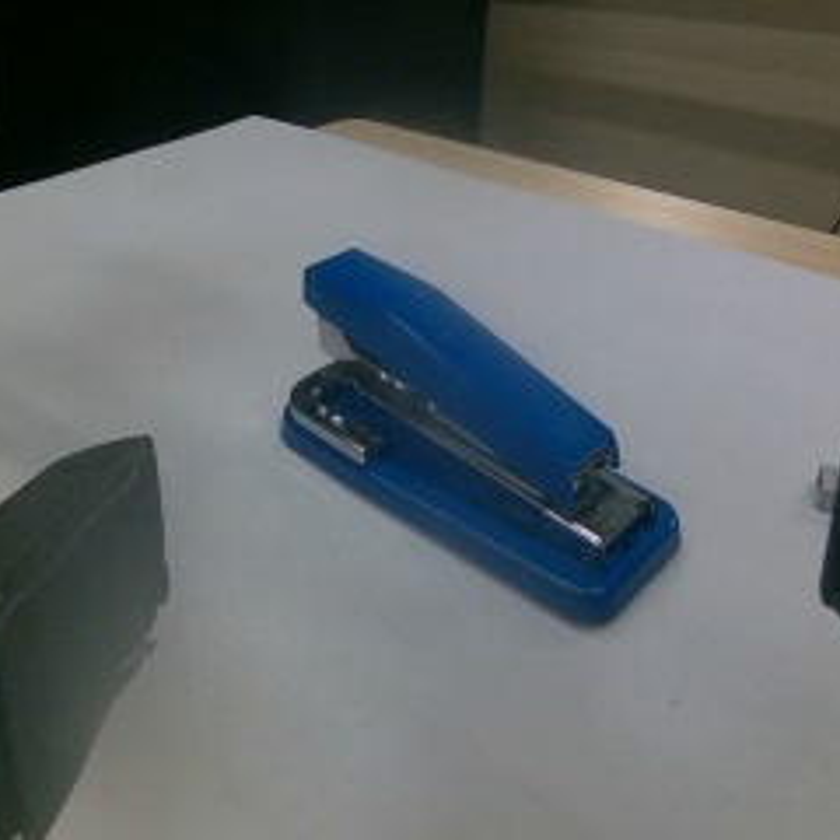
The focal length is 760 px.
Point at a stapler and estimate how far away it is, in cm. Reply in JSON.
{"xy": [432, 418], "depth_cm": 23.2}
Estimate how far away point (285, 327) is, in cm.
32.8
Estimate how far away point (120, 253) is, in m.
0.392
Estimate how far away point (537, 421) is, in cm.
20.5
